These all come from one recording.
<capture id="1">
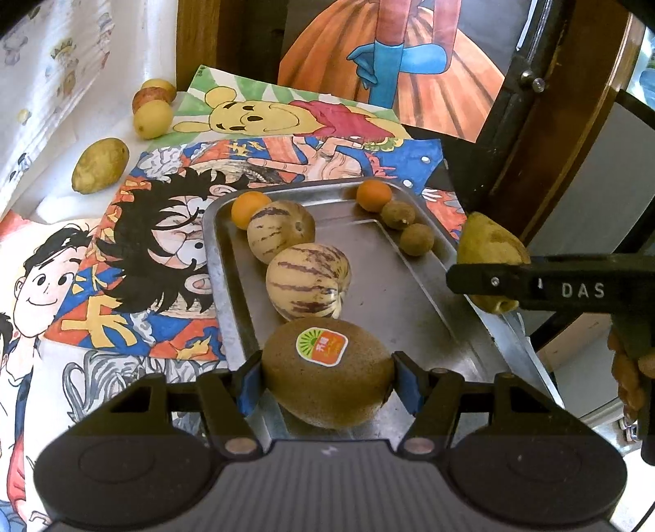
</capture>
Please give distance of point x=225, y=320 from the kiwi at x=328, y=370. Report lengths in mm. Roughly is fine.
84
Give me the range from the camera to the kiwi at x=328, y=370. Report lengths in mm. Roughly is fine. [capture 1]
114
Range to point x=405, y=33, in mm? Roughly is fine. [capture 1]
520
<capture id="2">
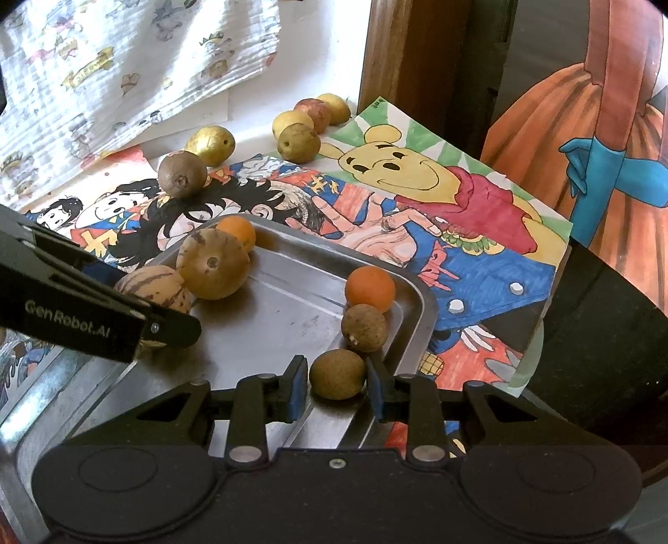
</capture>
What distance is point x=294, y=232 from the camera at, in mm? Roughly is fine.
247
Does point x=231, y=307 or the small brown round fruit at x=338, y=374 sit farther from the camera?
point x=231, y=307
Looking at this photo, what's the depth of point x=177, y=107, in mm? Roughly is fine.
324
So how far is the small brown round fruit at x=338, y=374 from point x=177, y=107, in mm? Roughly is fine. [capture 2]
398
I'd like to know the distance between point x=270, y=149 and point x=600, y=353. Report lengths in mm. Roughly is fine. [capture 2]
824
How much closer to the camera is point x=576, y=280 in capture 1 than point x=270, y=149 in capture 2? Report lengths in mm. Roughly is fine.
308
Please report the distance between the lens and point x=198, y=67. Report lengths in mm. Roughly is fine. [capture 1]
394
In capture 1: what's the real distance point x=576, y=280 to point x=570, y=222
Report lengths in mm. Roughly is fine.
700
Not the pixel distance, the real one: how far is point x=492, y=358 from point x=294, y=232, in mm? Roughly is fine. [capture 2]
176
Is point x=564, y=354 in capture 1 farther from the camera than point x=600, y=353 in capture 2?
yes
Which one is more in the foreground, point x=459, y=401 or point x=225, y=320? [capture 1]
point x=459, y=401
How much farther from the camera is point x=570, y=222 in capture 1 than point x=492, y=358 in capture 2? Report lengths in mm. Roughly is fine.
385
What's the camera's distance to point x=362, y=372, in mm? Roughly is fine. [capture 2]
144
